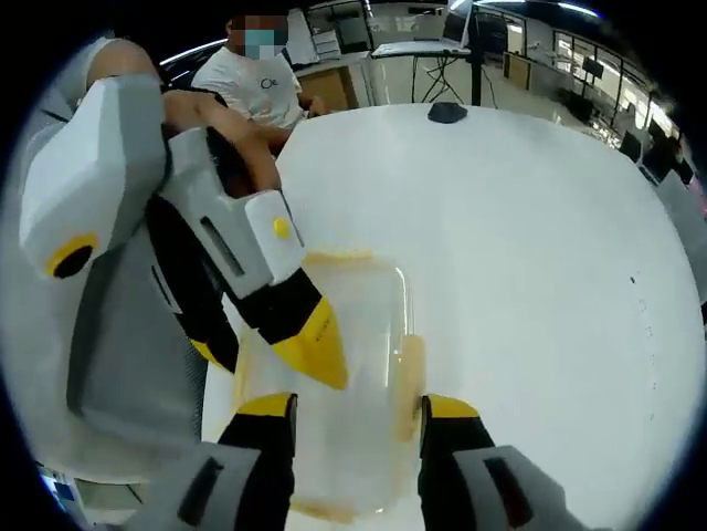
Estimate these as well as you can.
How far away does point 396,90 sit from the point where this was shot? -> 1590 mm
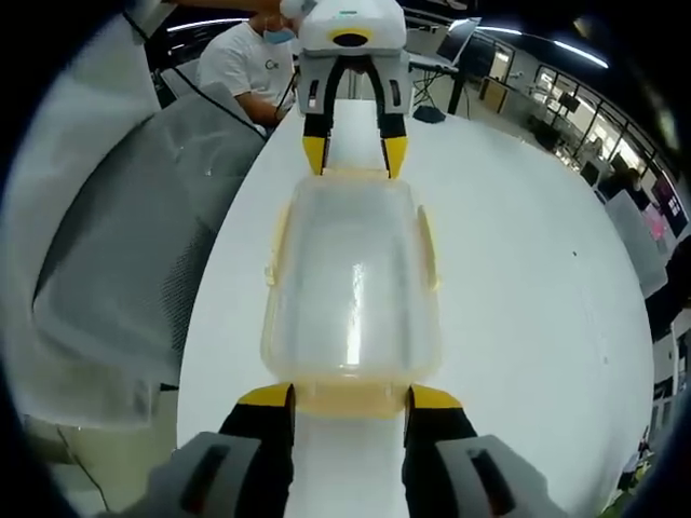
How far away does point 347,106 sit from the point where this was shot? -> 472 mm
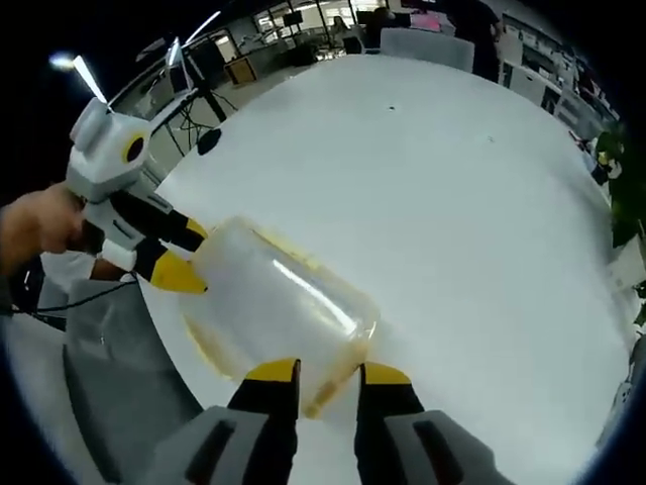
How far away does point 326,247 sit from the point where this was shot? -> 240 mm
